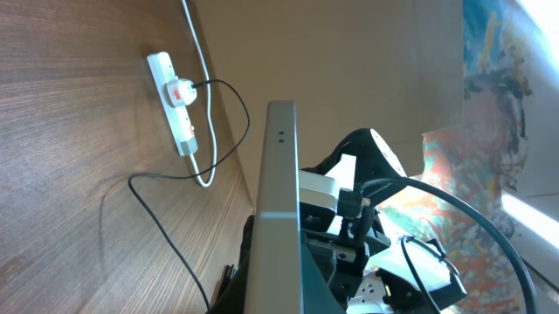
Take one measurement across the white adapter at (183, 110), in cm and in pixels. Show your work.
Physical size: about 20.3 cm
Opposite edges: (163, 51), (197, 150)
Size in the image = sqrt((197 - 163)^2 + (150 - 51)^2) = 105 px
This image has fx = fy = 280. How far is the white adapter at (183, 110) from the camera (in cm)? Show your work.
Distance from the camera = focal length * physical size / size in the image = 280 * 20.3 / 105 = 54.1 cm
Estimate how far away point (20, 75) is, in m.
0.275
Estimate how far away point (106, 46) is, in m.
0.411
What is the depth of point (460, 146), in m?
2.577
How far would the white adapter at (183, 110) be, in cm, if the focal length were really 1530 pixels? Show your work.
Distance from the camera = focal length * physical size / size in the image = 1530 * 20.3 / 105 = 295.8 cm
